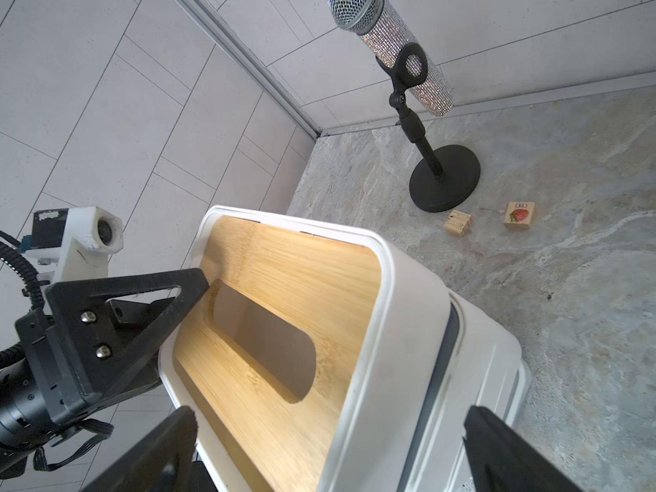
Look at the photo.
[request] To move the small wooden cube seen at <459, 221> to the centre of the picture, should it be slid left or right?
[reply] left
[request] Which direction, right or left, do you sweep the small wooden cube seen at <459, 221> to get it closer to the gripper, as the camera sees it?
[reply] left
